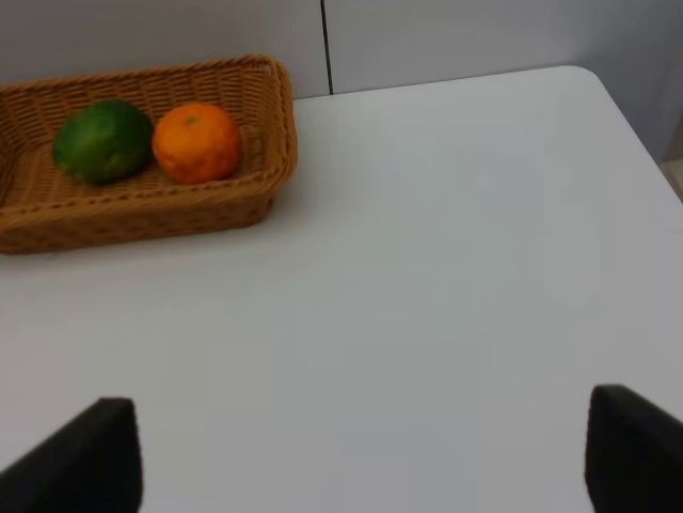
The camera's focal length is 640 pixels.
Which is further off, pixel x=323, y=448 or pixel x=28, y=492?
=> Pixel x=323, y=448
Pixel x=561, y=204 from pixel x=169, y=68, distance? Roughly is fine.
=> 387 mm
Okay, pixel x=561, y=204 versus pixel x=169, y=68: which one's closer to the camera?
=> Pixel x=561, y=204
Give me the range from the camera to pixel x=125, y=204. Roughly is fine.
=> 490 mm
